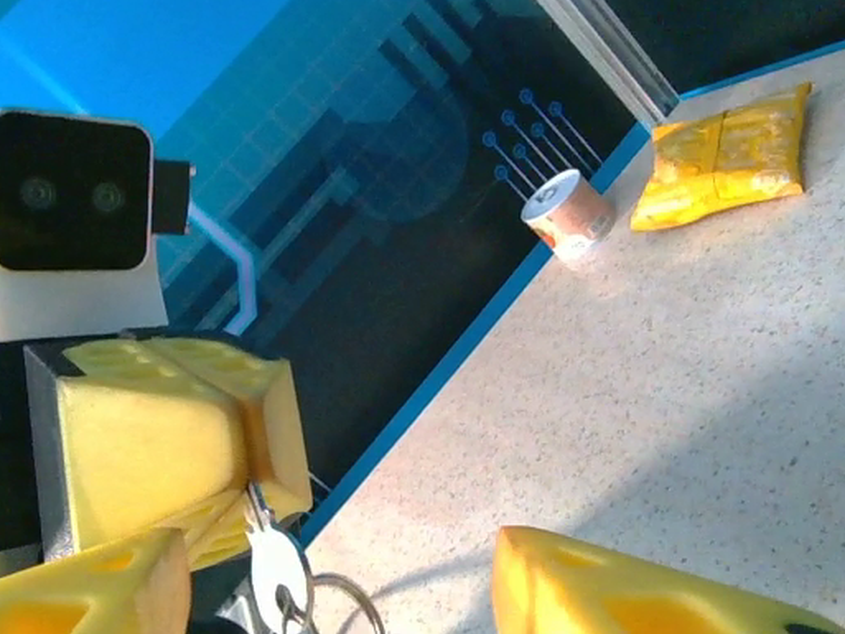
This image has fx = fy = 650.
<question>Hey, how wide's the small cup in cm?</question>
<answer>8.9</answer>
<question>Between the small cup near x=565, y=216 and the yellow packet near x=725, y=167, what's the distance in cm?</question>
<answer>16.6</answer>
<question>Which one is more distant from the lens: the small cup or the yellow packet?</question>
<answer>small cup</answer>
